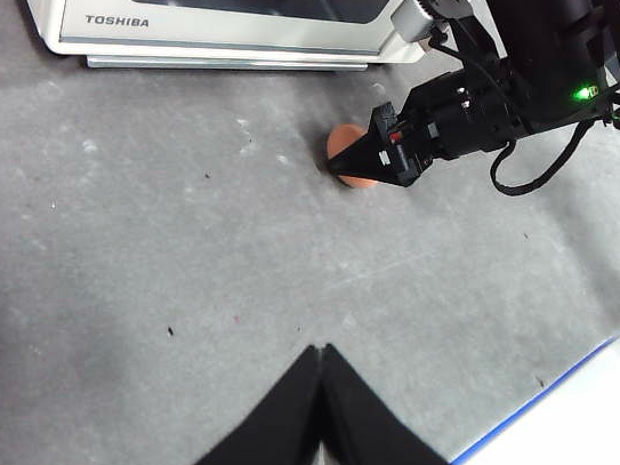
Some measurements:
Query: What's the depth of pixel (327, 274) in this frame?
Result: I'd say 39.5 centimetres.
Query: What distance is pixel (584, 317) from the camera at?
Result: Around 52.6 centimetres.
Query: Need the camera-distance difference: pixel (33, 62) minus pixel (604, 41).
Result: Around 6.8 centimetres deeper.
